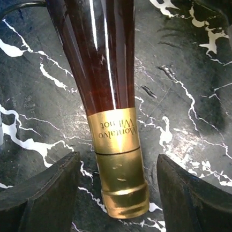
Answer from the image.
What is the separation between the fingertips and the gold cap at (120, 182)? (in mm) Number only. 22
